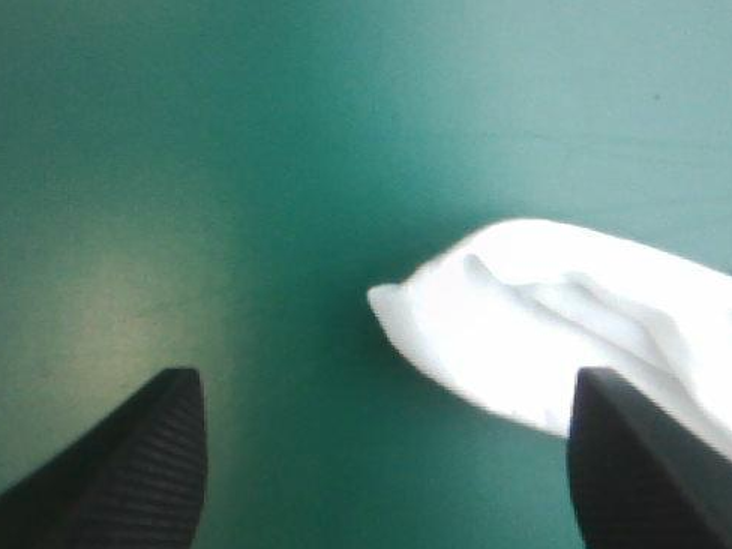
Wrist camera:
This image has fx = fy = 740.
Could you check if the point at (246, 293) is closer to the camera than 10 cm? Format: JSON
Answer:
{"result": false}
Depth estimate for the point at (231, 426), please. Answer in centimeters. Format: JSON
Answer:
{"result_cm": 18.8}
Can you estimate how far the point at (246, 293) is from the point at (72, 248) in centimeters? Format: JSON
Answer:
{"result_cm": 4.5}
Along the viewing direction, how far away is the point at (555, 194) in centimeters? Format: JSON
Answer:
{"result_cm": 17.7}
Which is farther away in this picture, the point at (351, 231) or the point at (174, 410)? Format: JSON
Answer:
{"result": "point at (351, 231)"}
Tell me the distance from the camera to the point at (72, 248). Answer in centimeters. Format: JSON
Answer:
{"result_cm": 18.8}
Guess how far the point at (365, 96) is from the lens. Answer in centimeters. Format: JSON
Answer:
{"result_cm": 17.9}
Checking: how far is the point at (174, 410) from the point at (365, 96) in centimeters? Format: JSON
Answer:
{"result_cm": 10.0}
